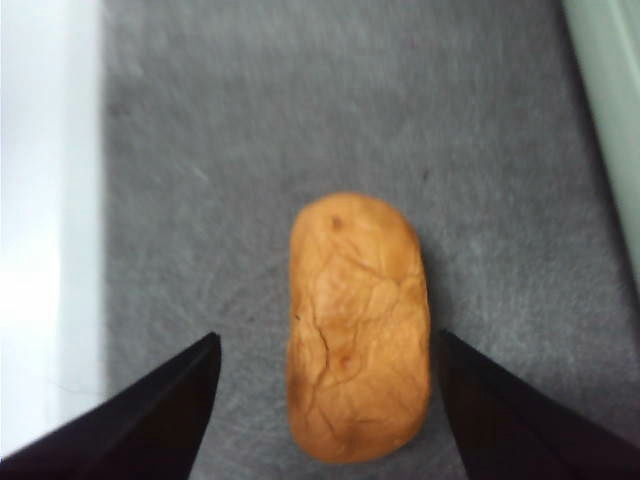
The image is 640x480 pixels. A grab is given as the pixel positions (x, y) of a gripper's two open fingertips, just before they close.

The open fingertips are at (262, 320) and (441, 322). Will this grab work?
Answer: Yes

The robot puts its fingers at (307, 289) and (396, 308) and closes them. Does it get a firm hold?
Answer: No

